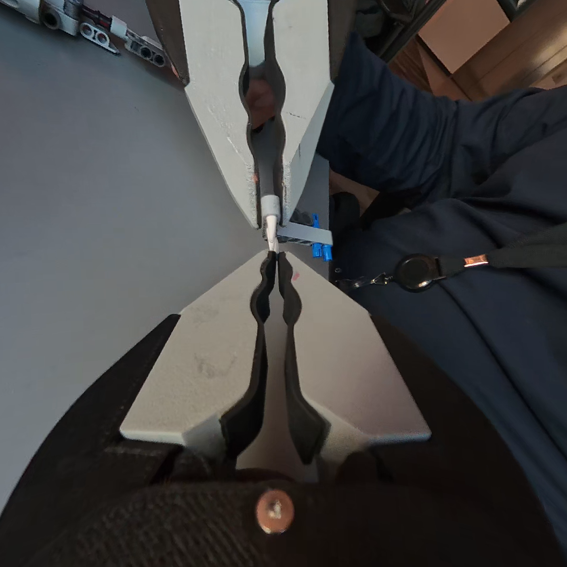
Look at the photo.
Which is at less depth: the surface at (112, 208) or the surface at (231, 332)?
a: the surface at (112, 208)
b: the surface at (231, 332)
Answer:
b
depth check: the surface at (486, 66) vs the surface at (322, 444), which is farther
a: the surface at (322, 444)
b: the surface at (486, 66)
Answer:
b
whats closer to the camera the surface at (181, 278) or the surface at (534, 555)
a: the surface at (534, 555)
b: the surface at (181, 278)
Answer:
a
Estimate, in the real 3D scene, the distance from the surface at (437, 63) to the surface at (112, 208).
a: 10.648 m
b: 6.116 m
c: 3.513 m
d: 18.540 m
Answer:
b
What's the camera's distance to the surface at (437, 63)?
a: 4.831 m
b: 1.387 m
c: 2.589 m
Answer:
a
